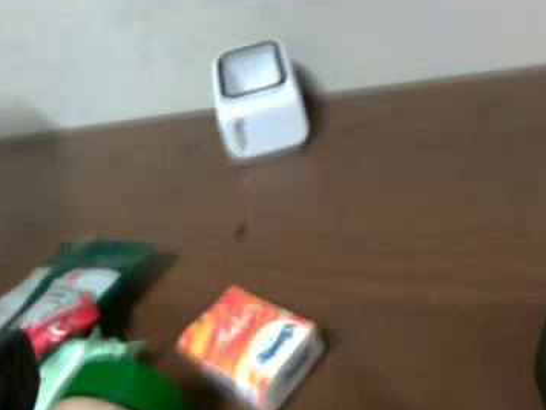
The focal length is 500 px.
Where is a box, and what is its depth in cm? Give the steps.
Position in the image: (252, 343)
Endpoints: (210, 309), (300, 380)
Apparent span = sqrt((300 - 210)^2 + (380 - 309)^2) = 115 px
Physical span: about 7.1 cm
Distance = focal length * physical span / apparent span = 500 * 7.1 / 115 = 30.9 cm
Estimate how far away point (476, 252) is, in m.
0.335
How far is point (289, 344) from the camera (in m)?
0.276
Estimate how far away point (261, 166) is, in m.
0.515
